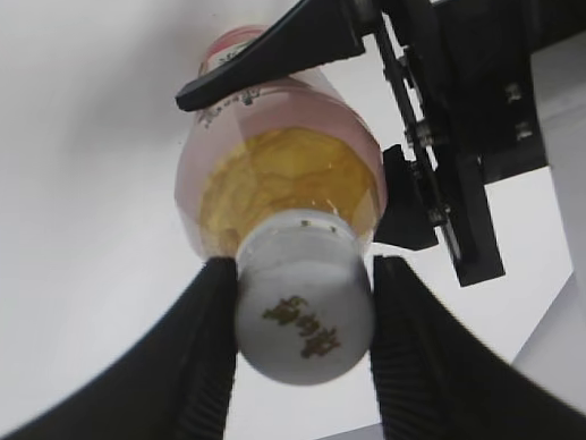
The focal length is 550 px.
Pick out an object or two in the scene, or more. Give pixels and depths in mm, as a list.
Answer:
- cap (304, 303): 107 mm

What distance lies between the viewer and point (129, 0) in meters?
0.268

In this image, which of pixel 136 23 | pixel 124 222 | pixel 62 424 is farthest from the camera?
pixel 124 222

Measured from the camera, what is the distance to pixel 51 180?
0.292 metres

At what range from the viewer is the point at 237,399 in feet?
1.480

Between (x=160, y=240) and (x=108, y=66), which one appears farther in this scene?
(x=160, y=240)

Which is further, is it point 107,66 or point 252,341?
point 107,66

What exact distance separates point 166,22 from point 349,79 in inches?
5.08

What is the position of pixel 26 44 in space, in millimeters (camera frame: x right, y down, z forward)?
(-121, -80, 256)

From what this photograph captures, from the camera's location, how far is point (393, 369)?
0.337ft

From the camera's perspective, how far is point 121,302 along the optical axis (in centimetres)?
34.9

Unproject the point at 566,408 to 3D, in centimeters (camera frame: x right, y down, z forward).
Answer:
(3.4, 2.3, 7.0)

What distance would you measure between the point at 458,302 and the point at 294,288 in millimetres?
483

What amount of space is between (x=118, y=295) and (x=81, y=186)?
7.8 centimetres

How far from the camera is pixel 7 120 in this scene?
267 mm

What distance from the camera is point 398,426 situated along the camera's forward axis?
0.335 ft

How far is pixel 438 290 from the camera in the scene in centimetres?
52.7

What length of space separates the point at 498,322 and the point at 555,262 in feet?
0.315
